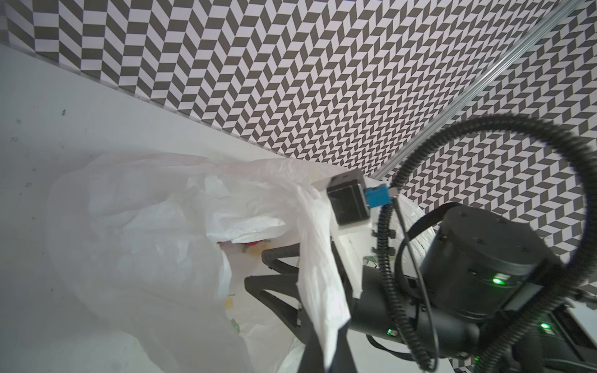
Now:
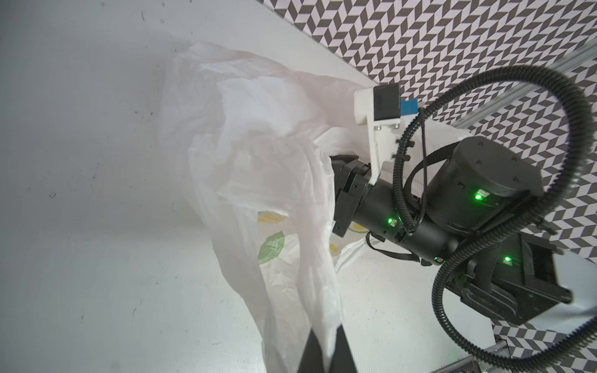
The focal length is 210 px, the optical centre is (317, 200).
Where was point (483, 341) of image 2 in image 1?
out of view
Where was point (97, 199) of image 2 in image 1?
out of view
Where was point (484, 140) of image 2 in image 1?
moved
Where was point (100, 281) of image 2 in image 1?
out of view
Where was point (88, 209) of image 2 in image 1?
out of view
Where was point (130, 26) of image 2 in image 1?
out of view
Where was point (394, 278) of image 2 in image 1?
hidden
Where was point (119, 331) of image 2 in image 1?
out of view
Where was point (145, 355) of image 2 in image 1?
out of view
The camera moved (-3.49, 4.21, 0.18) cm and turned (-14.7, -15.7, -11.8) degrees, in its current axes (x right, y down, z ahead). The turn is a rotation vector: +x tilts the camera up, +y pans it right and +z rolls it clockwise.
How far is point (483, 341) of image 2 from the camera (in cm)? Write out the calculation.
Match in image 1: out of view, so can't triangulate
Depth by eye ≈ 57.2 cm
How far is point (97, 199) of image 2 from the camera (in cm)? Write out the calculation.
Match in image 1: out of view, so can't triangulate
Depth by eye ≈ 22.6 cm
